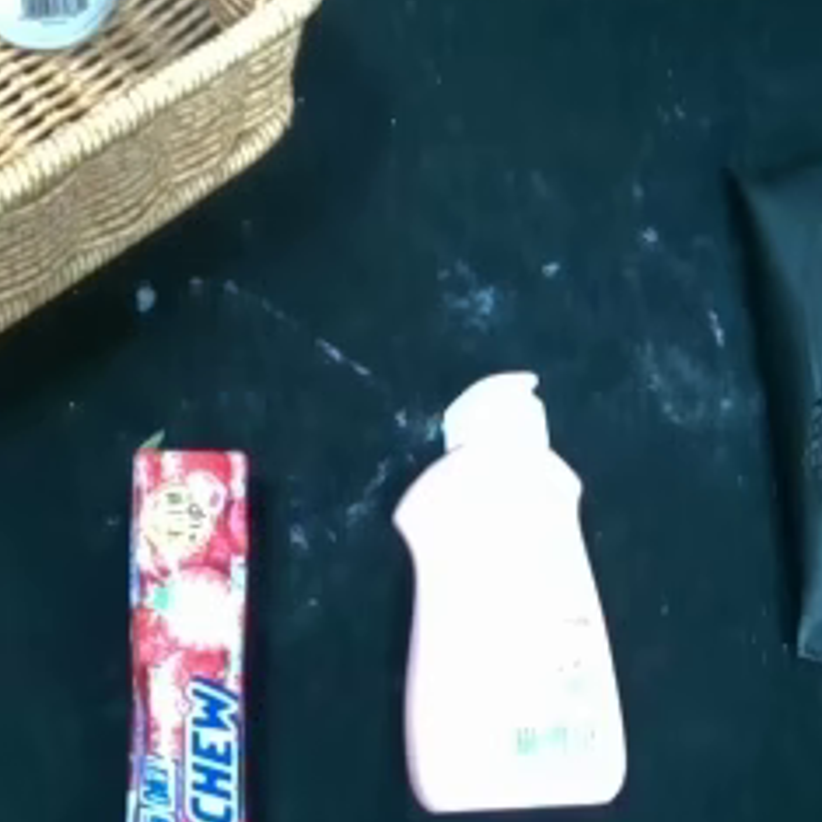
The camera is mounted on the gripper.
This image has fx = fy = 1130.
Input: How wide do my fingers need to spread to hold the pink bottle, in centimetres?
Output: Around 4.7 cm
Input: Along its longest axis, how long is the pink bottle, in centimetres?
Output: Around 11.5 cm
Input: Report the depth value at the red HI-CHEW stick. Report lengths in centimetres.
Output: Around 27.7 cm
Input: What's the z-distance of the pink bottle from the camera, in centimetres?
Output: Around 28.2 cm
